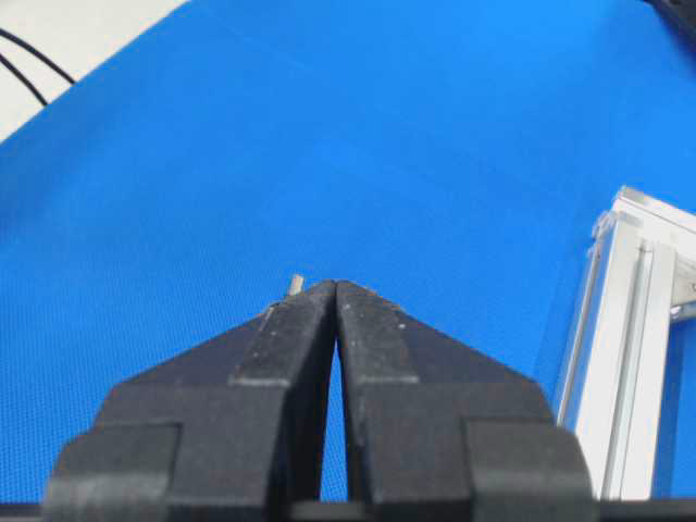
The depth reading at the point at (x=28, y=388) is 23.4 cm.
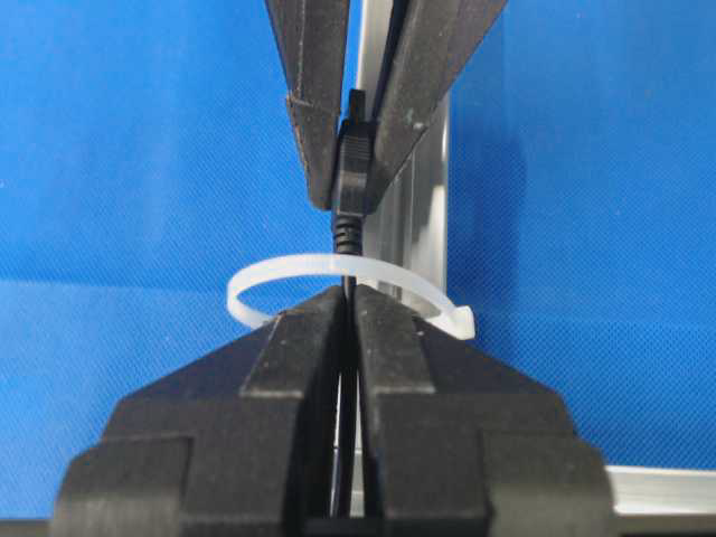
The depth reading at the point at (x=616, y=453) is 21.0 cm.
